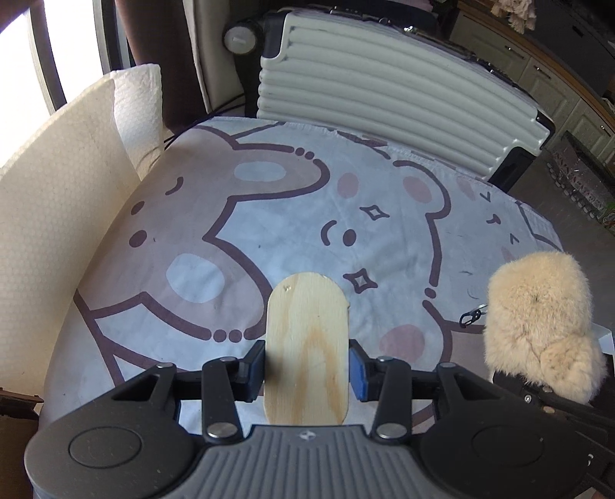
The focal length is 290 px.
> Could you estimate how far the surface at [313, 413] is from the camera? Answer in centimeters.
12.8
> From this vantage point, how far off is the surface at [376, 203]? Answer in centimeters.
34.8
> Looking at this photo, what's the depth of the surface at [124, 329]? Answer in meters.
0.236
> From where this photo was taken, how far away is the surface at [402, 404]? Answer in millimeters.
71
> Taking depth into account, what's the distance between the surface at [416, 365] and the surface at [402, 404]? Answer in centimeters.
20.4
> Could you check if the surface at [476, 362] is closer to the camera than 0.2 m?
no
